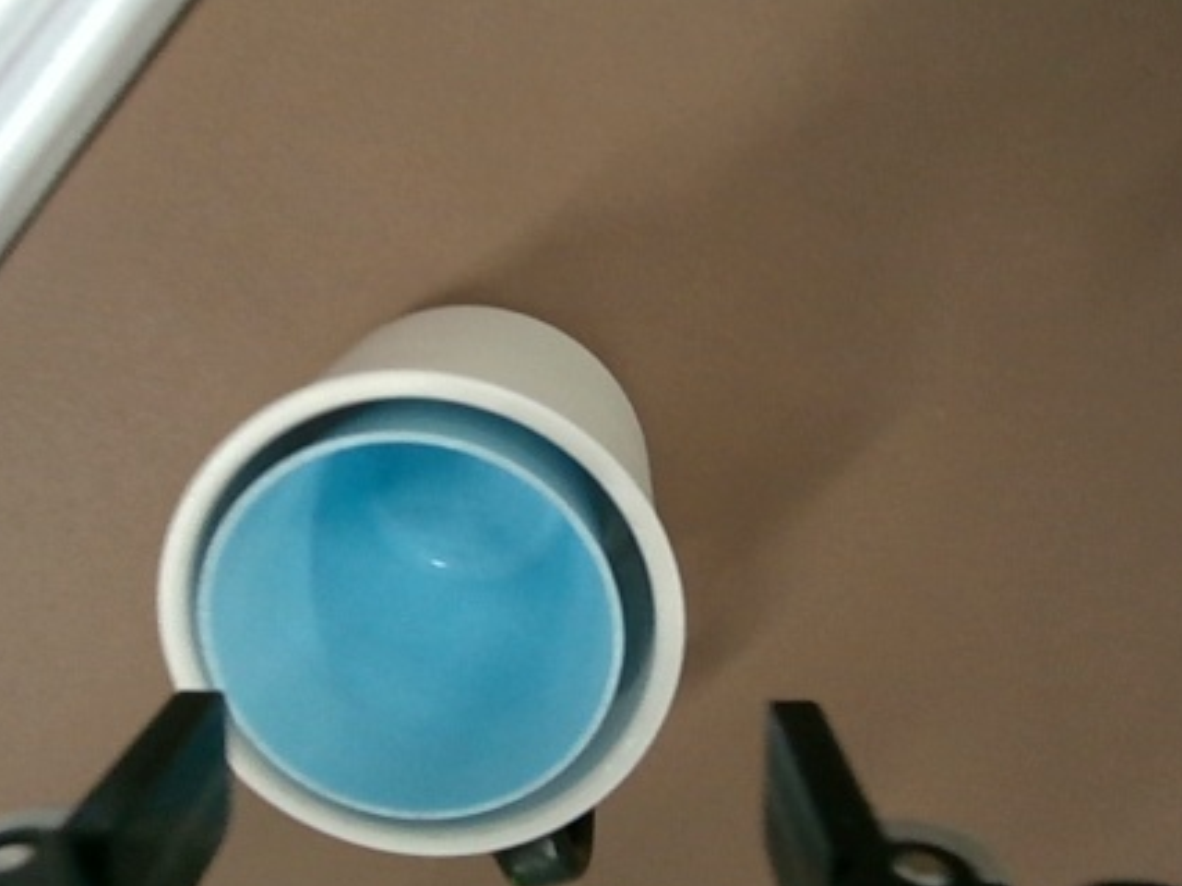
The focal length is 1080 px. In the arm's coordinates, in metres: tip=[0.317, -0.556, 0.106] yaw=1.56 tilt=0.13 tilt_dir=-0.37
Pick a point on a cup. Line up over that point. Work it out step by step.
Cup: at (419, 582)
Going straight down, the gripper lands at: (543, 520)
Gap right in the image ≈ -0.031 m
Gap up in the image ≈ -0.013 m
Image right, in the arm's axes = (cos(yaw), sin(yaw)) = (cos(1.56), sin(1.56)) = (0.011, 1.000)
Image up, in the arm's axes = (-sin(yaw), cos(yaw)) = (-1.000, 0.011)
Move = gap right × image right + gap up × image up = -0.031 × (0.011, 1.000) + (-0.013) × (-1.000, 0.011) = (0.013, -0.031) m
New position = tip + move = (0.317, -0.556) + (0.013, -0.031) = (0.330, -0.587) m
Distance to move = √(0.013² + (-0.031)²) = 0.034 m
Lined up already (within 0.02 m)? 0.034 ≥ 0.02, so no
